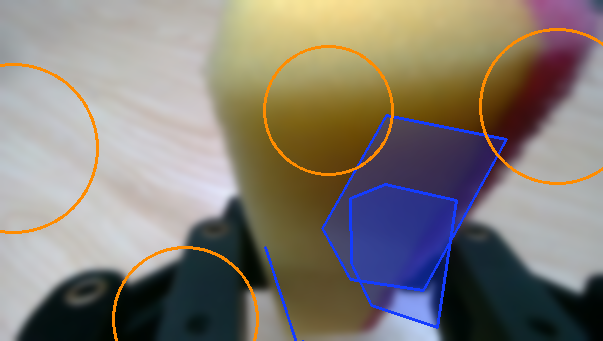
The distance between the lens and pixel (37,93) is 0.283 m.
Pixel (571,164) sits 0.202 m from the camera.
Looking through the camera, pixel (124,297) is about 0.060 m away.
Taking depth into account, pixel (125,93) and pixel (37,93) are 0.086 m apart.
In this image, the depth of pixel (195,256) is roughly 0.066 m.
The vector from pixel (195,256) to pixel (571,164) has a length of 0.243 m.
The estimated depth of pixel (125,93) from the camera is 0.275 m.
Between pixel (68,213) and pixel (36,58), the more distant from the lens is pixel (36,58).
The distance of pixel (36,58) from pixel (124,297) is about 0.387 m.
